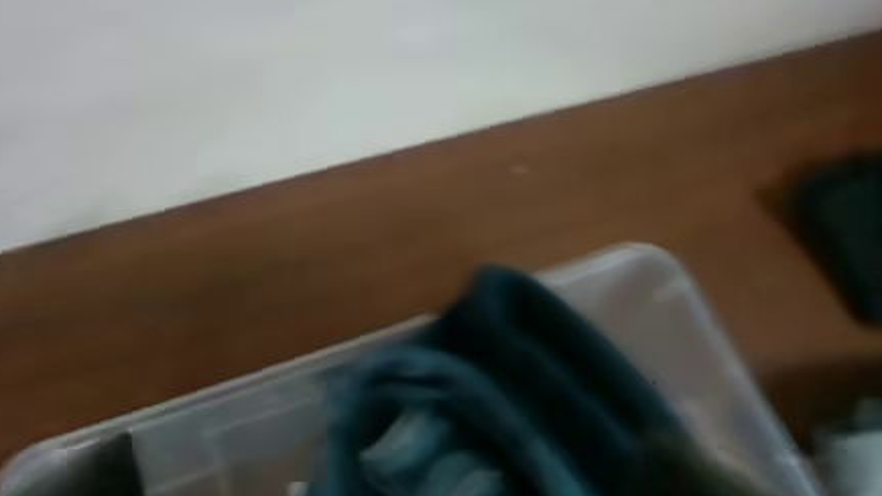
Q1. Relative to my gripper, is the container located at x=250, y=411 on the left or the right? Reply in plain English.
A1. Horizontally, the container is offset from the gripper to the left.

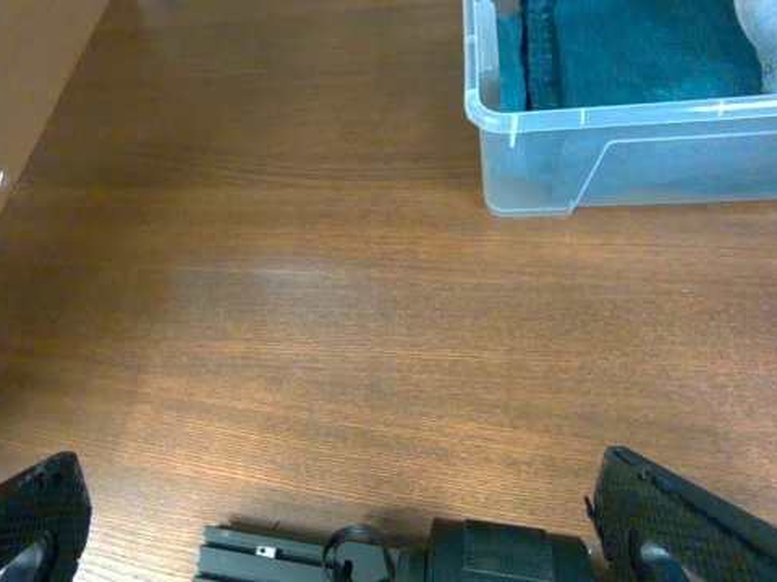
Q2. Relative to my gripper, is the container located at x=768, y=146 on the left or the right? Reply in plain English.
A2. Horizontally, the container is offset from the gripper to the right.

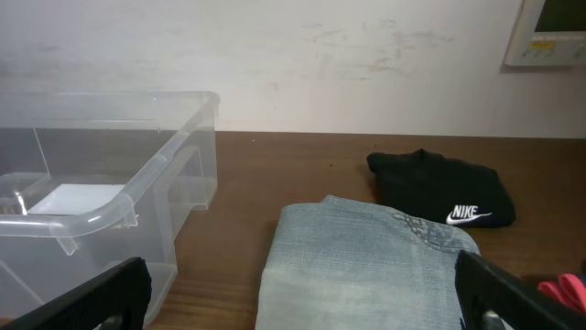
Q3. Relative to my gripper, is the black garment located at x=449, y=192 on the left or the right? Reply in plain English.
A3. Horizontally, the black garment is offset from the gripper to the right.

